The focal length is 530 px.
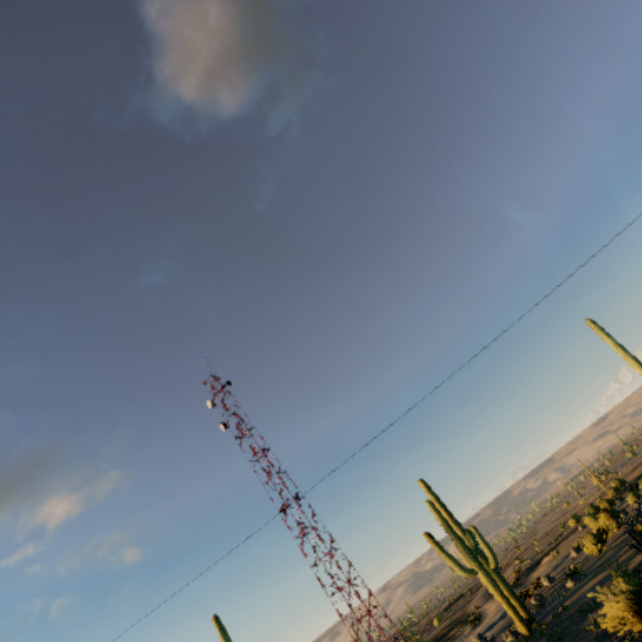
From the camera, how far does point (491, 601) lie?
70.1 metres

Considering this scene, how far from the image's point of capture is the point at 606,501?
6589cm

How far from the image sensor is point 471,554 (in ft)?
88.3

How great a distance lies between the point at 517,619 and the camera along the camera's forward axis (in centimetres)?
2515

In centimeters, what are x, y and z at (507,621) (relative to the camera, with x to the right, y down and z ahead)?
(1374, 2193, 3653)

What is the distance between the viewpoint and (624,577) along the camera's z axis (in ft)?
47.7

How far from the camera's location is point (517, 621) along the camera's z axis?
25.1 metres

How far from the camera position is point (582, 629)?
66.0 ft

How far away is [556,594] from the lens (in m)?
31.6

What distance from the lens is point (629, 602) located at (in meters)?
14.4
